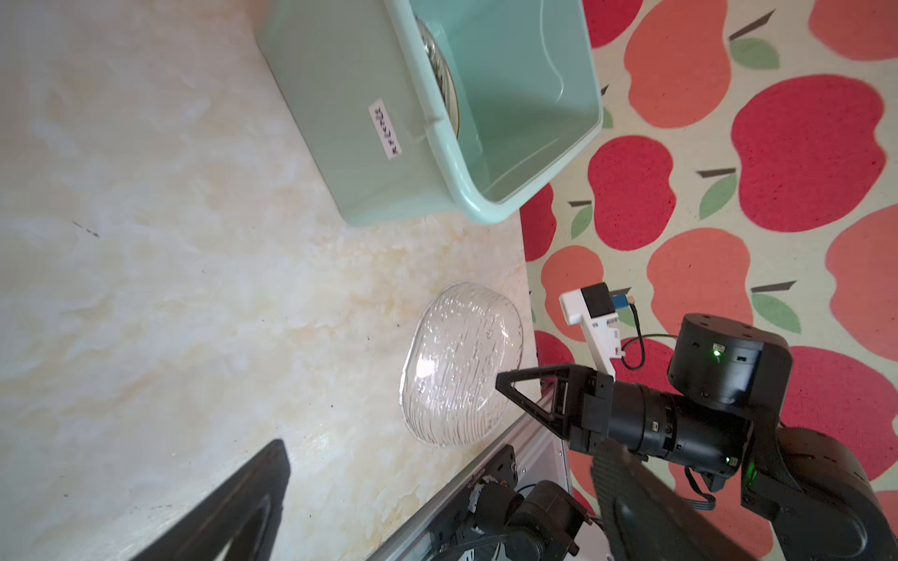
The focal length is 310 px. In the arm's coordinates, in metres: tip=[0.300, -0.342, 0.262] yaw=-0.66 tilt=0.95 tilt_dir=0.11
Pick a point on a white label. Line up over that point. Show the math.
White label: pixel (379, 111)
Going straight down, the gripper lands at: (228, 369)
Error right in the picture ≈ 0.053 m
Error up in the picture ≈ 0.184 m
Picture right, in the arm's axes = (cos(yaw), sin(yaw)) = (cos(-0.66), sin(-0.66)) = (0.790, -0.613)
Picture up, in the arm's axes = (-sin(yaw), cos(yaw)) = (0.613, 0.790)
Move = error right × picture right + error up × picture up = 0.053 × (0.790, -0.613) + 0.184 × (0.613, 0.790) = (0.155, 0.113) m
Goal = tip + move = (0.300, -0.342) + (0.155, 0.113) = (0.455, -0.229) m
Distance to move = √(0.155² + 0.113²) = 0.192 m
Lined up before moving (within 0.02 m)? 0.192 ≥ 0.02, so no
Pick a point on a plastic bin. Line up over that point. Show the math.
Plastic bin: pixel (344, 53)
Going straight down, the gripper lands at: (228, 369)
Error right in the picture ≈ 0.028 m
Error up in the picture ≈ 0.219 m
Picture right, in the arm's axes = (cos(yaw), sin(yaw)) = (cos(-0.66), sin(-0.66)) = (0.790, -0.613)
Picture up, in the arm's axes = (-sin(yaw), cos(yaw)) = (0.613, 0.790)
Move = error right × picture right + error up × picture up = 0.028 × (0.790, -0.613) + 0.219 × (0.613, 0.790) = (0.156, 0.156) m
Goal = tip + move = (0.300, -0.342) + (0.156, 0.156) = (0.456, -0.186) m
Distance to move = √(0.156² + 0.156²) = 0.221 m
Lined up before moving (within 0.02 m)? 0.221 ≥ 0.02, so no
